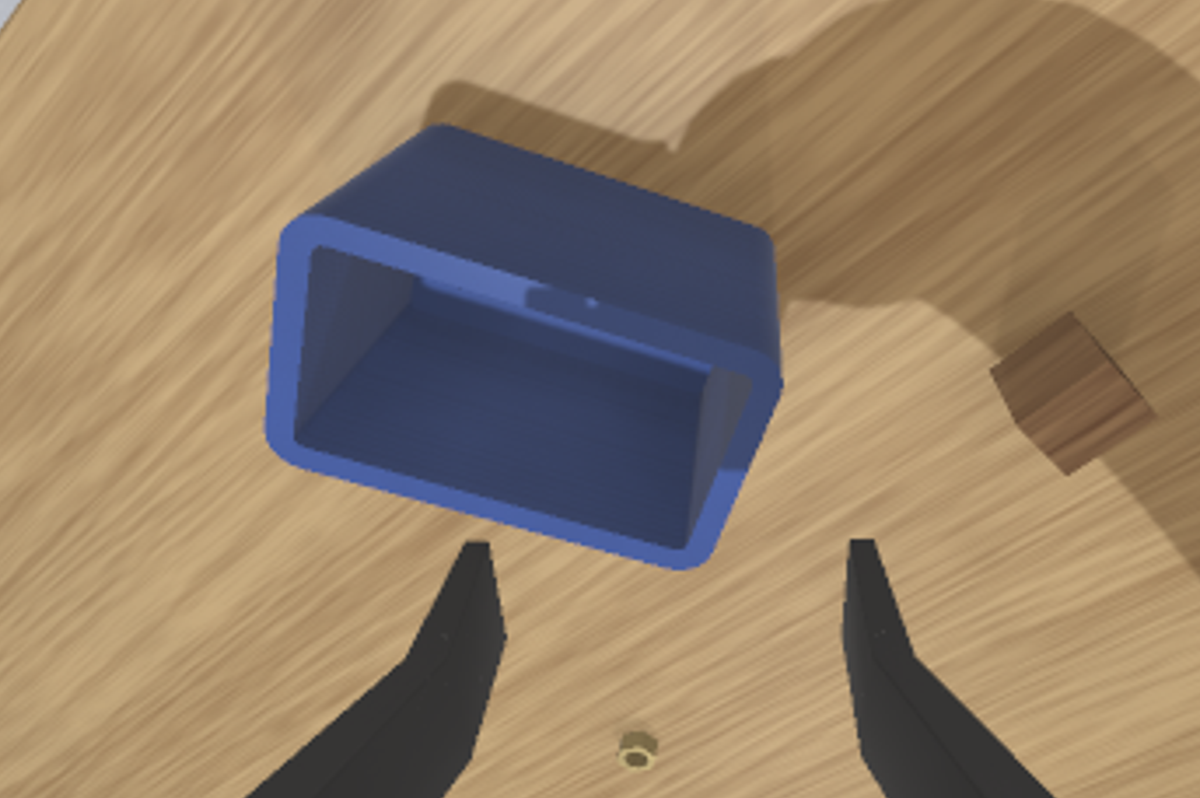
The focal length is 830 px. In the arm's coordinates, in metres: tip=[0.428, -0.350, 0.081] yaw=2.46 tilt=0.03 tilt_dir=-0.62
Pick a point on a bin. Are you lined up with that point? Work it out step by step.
Bin: at (523, 376)
Going straight down, the gripper lands at: (708, 281)
Gap right in the image ≈ -0.058 m
Gap up in the image ≈ -0.024 m
Image right, in the arm's axes = (cos(yaw), sin(yaw)) = (cos(2.46), sin(2.46)) = (-0.777, 0.630)
Image up, in the arm's axes = (-sin(yaw), cos(yaw)) = (-0.630, -0.777)
Move = gap right · image right + gap up · image up = -0.058 · (-0.777, 0.630) + (-0.024) · (-0.630, -0.777) = (0.060, -0.018) m
Target = tip + move = (0.428, -0.350) + (0.060, -0.018) = (0.488, -0.368) m
Distance to move = √(0.060² + (-0.018)²) = 0.063 m
Lined up (within 0.02 m)? 0.063 ≥ 0.02, so no
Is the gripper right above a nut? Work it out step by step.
Nut: at (638, 750)
Going straight down, the gripper lands at: (708, 281)
Gap right in the image ≈ -0.036 m
Gap up in the image ≈ -0.226 m
Image right, in the arm's axes = (cos(yaw), sin(yaw)) = (cos(2.46), sin(2.46)) = (-0.777, 0.630)
Image up, in the arm's axes = (-sin(yaw), cos(yaw)) = (-0.630, -0.777)
Move = gap right · image right + gap up · image up = -0.036 · (-0.777, 0.630) + (-0.226) · (-0.630, -0.777) = (0.170, 0.153) m
Target = tip + move = (0.428, -0.350) + (0.170, 0.153) = (0.598, -0.197) m
Distance to move = √(0.170² + 0.153²) = 0.229 m
Lined up (within 0.02 m)? 0.229 ≥ 0.02, so no
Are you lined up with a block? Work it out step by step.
Block: at (1068, 397)
Going straight down, the gripper lands at: (708, 281)
Gap right in the image ≈ 0.108 m
Gap up in the image ≈ -0.024 m
Image right, in the arm's axes = (cos(yaw), sin(yaw)) = (cos(2.46), sin(2.46)) = (-0.777, 0.630)
Image up, in the arm's axes = (-sin(yaw), cos(yaw)) = (-0.630, -0.777)
Move = gap right · image right + gap up · image up = 0.108 · (-0.777, 0.630) + (-0.024) · (-0.630, -0.777) = (-0.069, 0.087) m
Target = tip + move = (0.428, -0.350) + (-0.069, 0.087) = (0.359, -0.263) m
Distance to move = √((-0.069)² + 0.087²) = 0.111 m
Lined up (within 0.02 m)? 0.111 ≥ 0.02, so no
